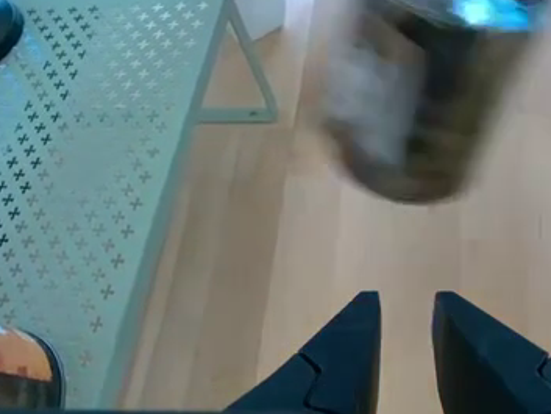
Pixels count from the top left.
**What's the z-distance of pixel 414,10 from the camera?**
Approximately 6.6 inches

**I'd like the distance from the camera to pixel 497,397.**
Approximately 2.5 inches

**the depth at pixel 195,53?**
Approximately 12.7 inches

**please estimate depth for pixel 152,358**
Approximately 15.2 inches

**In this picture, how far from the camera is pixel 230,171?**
Approximately 17.7 inches

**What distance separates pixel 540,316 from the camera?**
Approximately 12.4 inches

